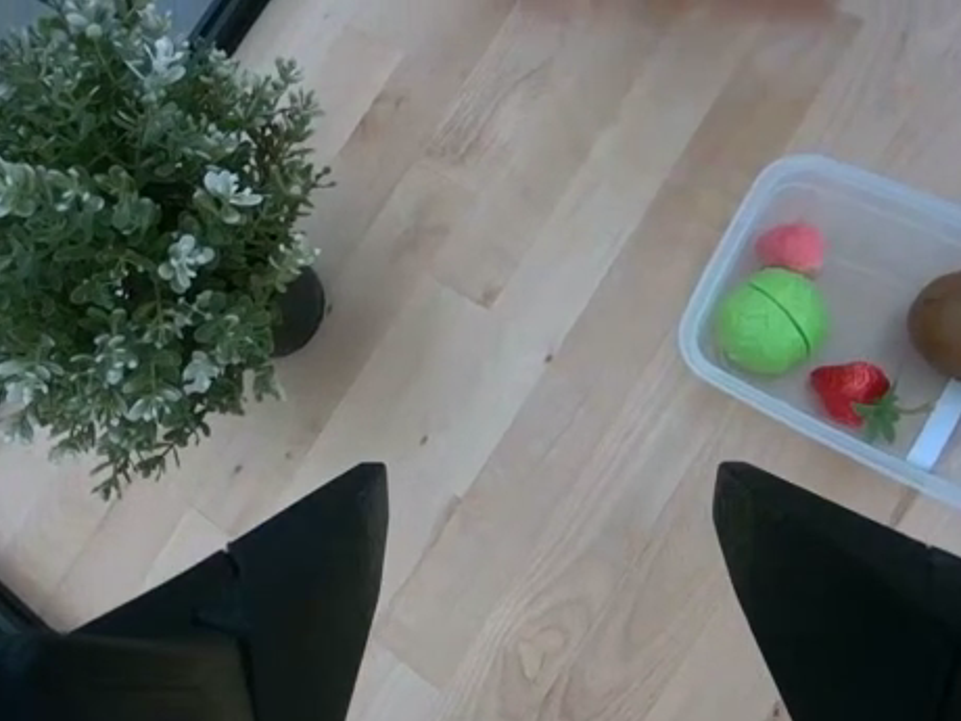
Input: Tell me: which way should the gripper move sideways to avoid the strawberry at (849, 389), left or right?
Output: left
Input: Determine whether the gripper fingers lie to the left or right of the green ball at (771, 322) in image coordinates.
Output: left
